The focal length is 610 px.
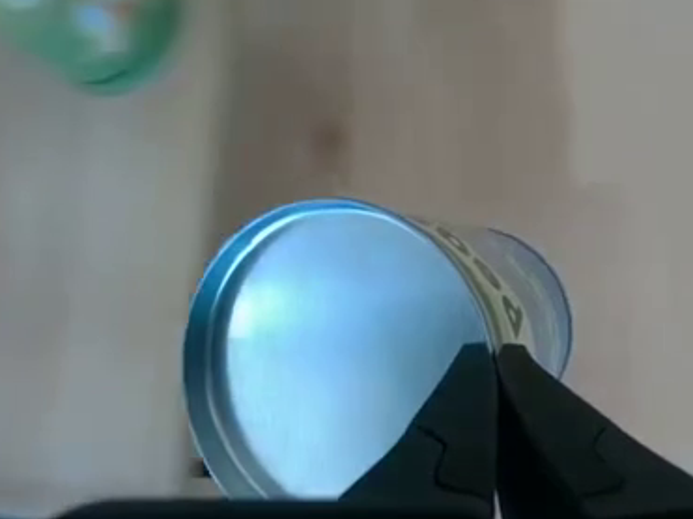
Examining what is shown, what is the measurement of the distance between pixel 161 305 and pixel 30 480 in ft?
0.293

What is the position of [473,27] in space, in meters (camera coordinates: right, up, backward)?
(0.084, 0.152, -0.387)

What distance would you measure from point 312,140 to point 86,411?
22.7 cm

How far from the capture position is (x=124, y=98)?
0.282 m

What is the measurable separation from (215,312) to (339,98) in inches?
12.19

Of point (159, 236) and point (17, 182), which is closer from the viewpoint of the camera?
point (159, 236)

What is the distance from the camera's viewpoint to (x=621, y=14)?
0.352 meters

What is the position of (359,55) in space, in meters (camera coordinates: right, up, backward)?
(0.010, 0.139, -0.414)

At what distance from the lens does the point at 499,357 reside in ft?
0.299

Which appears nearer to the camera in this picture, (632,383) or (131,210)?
(131,210)

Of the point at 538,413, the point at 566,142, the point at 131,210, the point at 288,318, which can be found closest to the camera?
the point at 538,413

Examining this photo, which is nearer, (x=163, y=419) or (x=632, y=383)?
(x=163, y=419)

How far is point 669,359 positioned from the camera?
0.305 m

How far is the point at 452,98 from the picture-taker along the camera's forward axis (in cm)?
38.2

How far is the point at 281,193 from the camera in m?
0.415

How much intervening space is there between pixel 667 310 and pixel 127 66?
0.970ft

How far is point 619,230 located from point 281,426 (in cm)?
27.1

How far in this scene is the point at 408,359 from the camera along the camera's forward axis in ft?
0.365

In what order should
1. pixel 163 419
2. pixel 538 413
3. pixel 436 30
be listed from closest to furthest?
1. pixel 538 413
2. pixel 163 419
3. pixel 436 30

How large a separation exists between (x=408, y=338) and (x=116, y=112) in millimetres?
219

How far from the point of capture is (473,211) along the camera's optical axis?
363mm

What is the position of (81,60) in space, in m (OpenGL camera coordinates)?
(-0.111, 0.084, -0.271)

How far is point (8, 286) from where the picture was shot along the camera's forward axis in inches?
11.20
